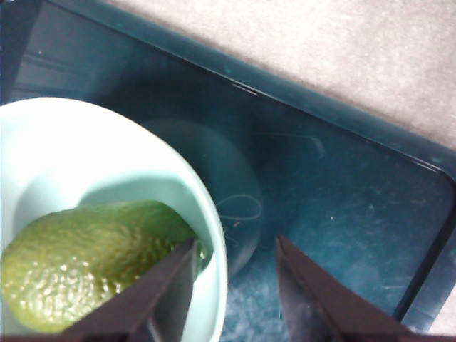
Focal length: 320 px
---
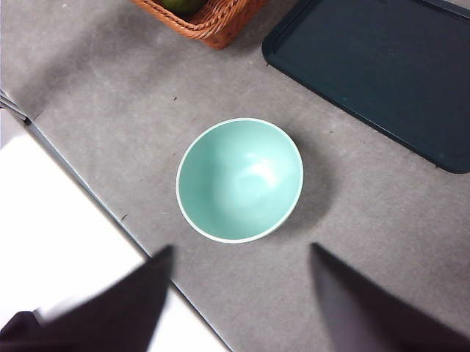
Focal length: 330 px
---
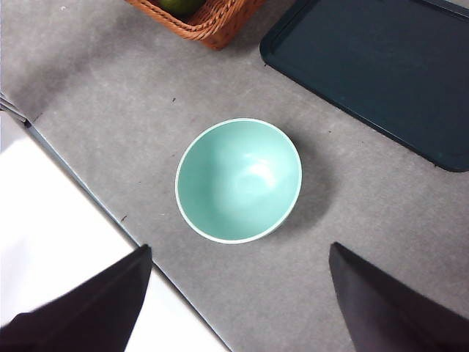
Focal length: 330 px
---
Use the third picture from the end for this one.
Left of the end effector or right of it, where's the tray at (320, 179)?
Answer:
right
